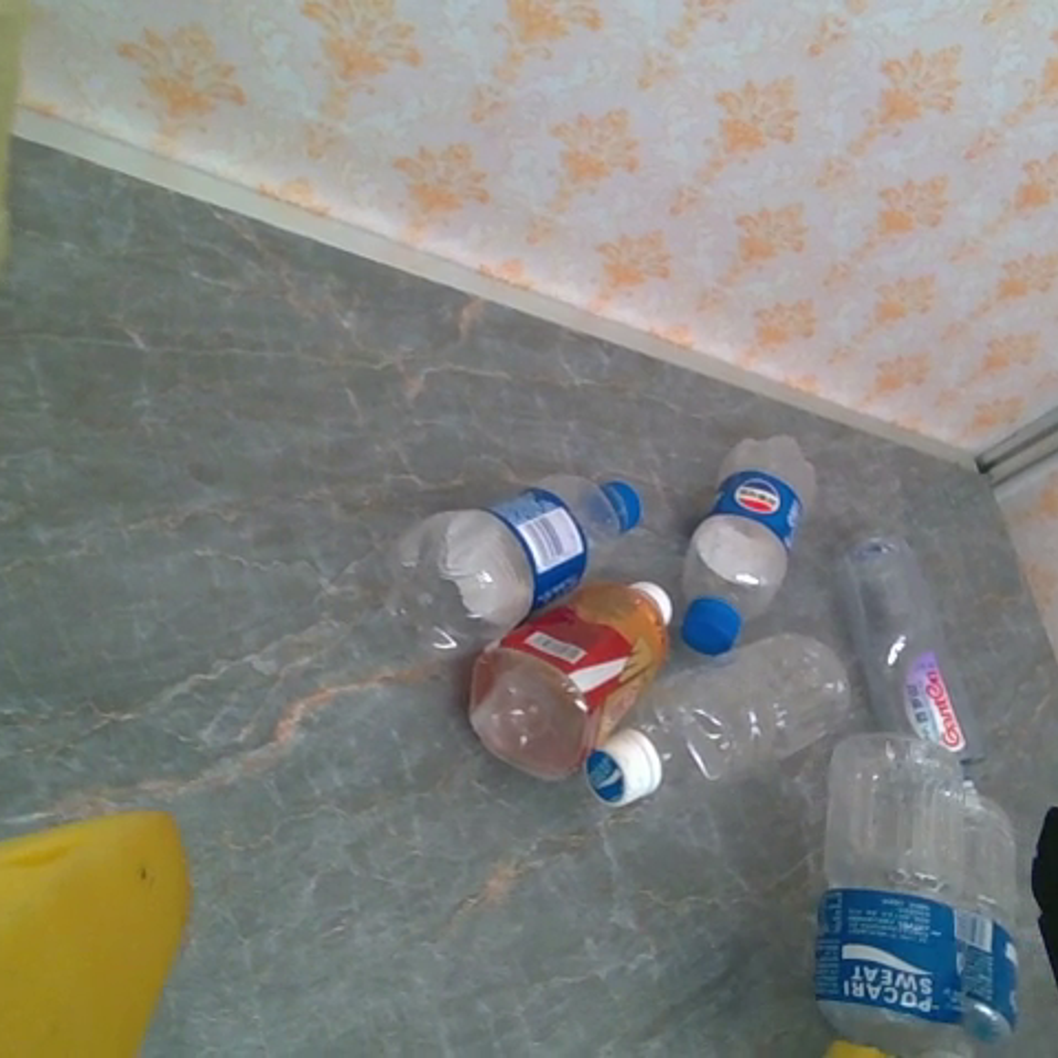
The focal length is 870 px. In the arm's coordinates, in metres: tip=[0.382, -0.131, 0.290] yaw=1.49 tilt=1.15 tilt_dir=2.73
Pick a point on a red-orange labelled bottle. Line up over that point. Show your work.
Red-orange labelled bottle: at (563, 684)
Going straight down, the gripper lands at: (117, 1021)
Offset right in the picture ≈ 0.122 m
Offset up in the picture ≈ 0.123 m
Picture right, in the arm's axes = (cos(yaw), sin(yaw)) = (cos(1.49), sin(1.49)) = (0.081, 0.997)
Picture up, in the arm's axes = (-sin(yaw), cos(yaw)) = (-0.997, 0.081)
Move = offset right · picture right + offset up · picture up = 0.122 · (0.081, 0.997) + 0.123 · (-0.997, 0.081) = (-0.113, 0.132) m
Goal = tip + move = (0.382, -0.131) + (-0.113, 0.132) = (0.269, 0.001) m
Length of the move = √((-0.113)² + 0.132²) = 0.174 m
Lined up already (within 0.02 m)? 0.174 ≥ 0.02, so no
